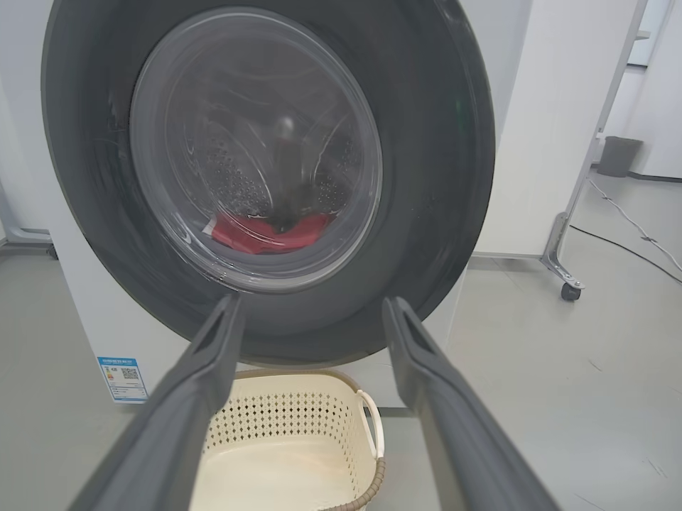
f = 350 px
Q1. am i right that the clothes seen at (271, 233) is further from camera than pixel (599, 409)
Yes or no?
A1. No

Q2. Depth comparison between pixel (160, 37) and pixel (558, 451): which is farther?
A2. pixel (558, 451)

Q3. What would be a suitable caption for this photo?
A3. A robot gripper reaches toward a front-loading washing machine with a basket below it.

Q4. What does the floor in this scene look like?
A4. It is a smooth, slightly shiny, light grey indoor floor.

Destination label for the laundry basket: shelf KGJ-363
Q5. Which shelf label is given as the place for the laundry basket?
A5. Shelf KGJ-363

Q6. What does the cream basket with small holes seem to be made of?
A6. Plastic

